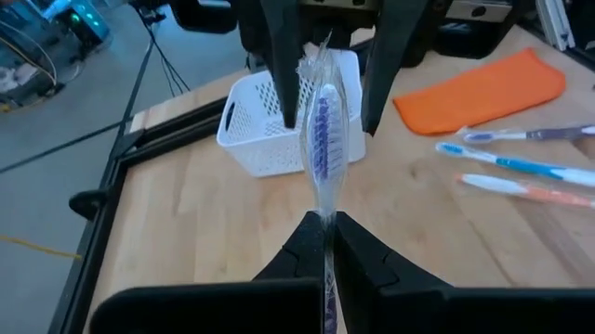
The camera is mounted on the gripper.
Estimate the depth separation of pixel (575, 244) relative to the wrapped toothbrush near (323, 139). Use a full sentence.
Taking the wrapped toothbrush near (323, 139) as the reference, pixel (575, 244) is farther away by 17.5 cm.
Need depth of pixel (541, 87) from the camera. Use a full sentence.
In this image, the depth of pixel (541, 87) is roughly 38.0 cm.
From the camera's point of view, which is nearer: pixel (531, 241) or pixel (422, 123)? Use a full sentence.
When pixel (531, 241) and pixel (422, 123) are compared by distance to the camera, the closer is pixel (531, 241).
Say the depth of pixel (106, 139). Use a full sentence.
Judging by eye, pixel (106, 139) is 239.9 cm from the camera.
